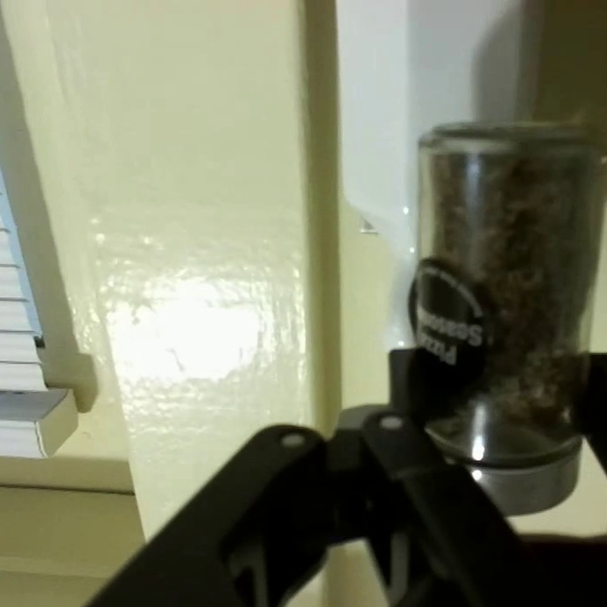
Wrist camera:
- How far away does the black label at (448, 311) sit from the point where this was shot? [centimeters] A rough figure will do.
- Looks like 14cm.
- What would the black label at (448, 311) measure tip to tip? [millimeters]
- It measures roughly 28mm.
